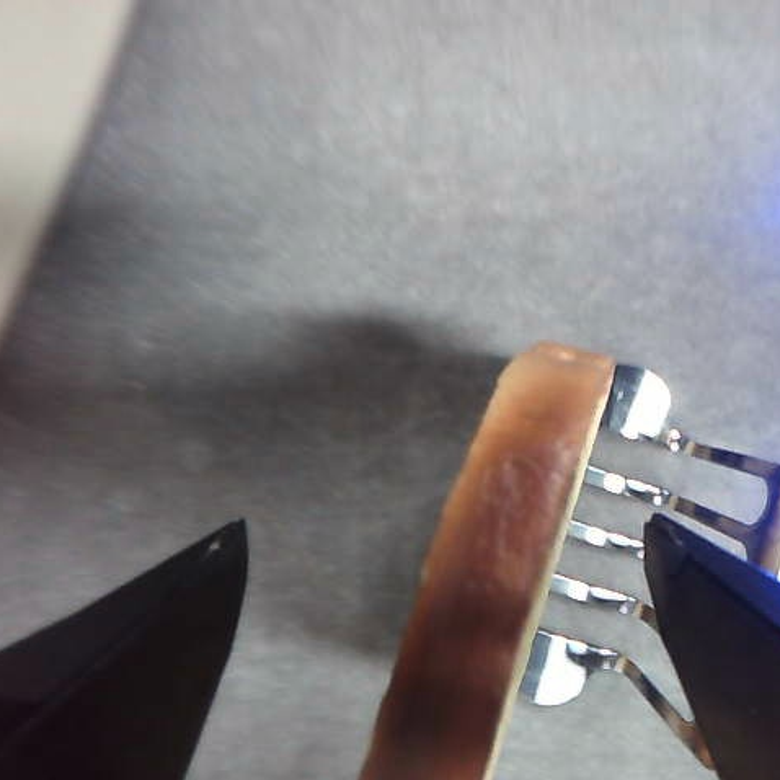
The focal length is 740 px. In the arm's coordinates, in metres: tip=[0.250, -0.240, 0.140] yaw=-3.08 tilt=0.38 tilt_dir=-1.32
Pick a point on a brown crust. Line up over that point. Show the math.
Brown crust: pixel (483, 571)
Going straight down, the gripper lands at: (458, 551)
Error right in the image ~ 0.005 m
Error up in the image ~ -0.003 m
Image right, in the arm's axes = (cos(yaw), sin(yaw)) = (cos(-3.08), sin(-3.08)) = (-0.998, -0.062)
Image up, in the arm's axes = (-sin(yaw), cos(yaw)) = (0.062, -0.998)
Move = error right * image right + error up * image up = 0.005 * (-0.998, -0.062) + (-0.003) * (0.062, -0.998) = (-0.005, 0.003) m
Goal = tip + move = (0.250, -0.240) + (-0.005, 0.003) = (0.245, -0.237) m
Length of the move = sqrt((-0.005)**2 + 0.003**2) = 0.006 m
Already lined up (within 0.02 m)? 0.006 < 0.02, so yes
